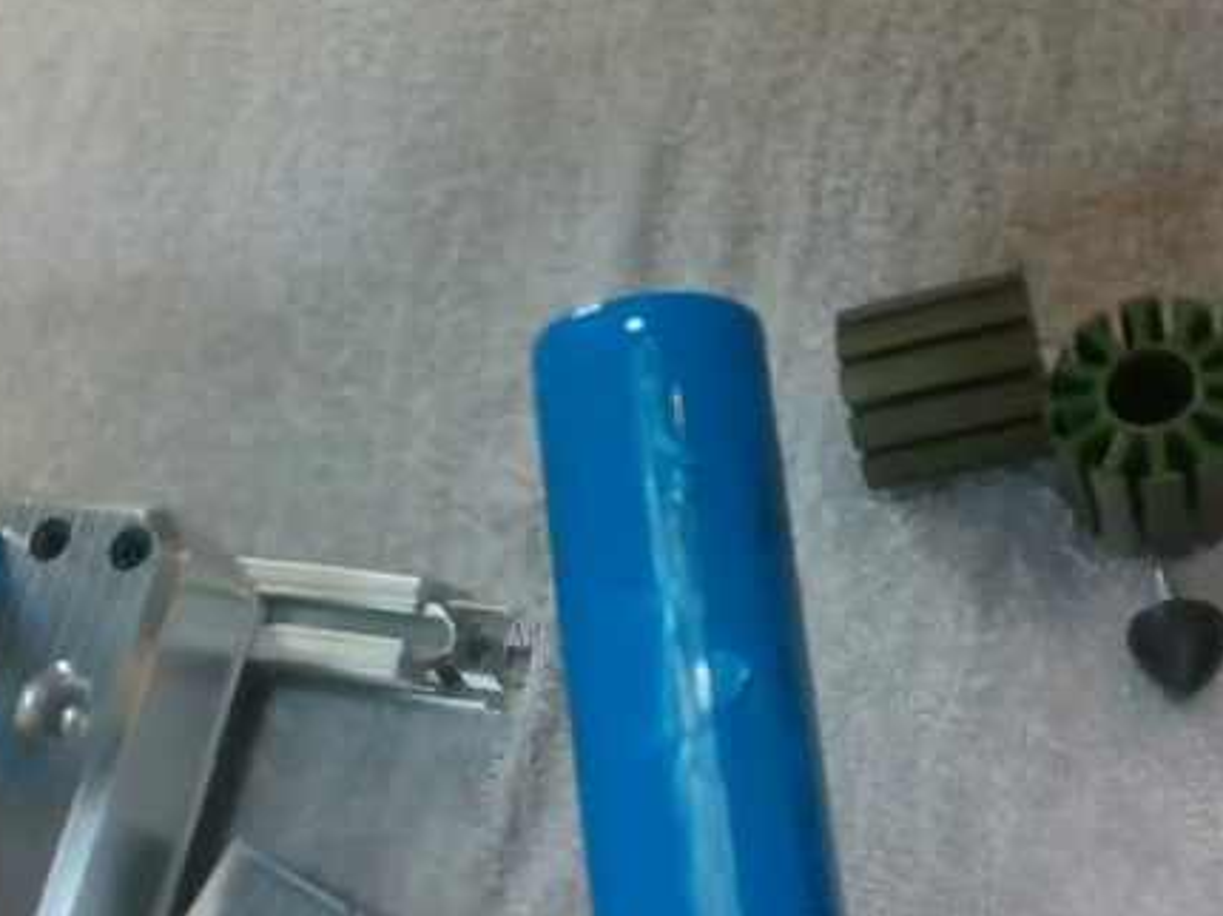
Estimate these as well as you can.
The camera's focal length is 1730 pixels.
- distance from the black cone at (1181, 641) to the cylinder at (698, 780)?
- approximately 0.258 m
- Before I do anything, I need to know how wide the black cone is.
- approximately 0.019 m
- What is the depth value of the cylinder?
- approximately 0.101 m
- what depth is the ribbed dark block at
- approximately 0.359 m
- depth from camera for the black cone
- approximately 0.340 m
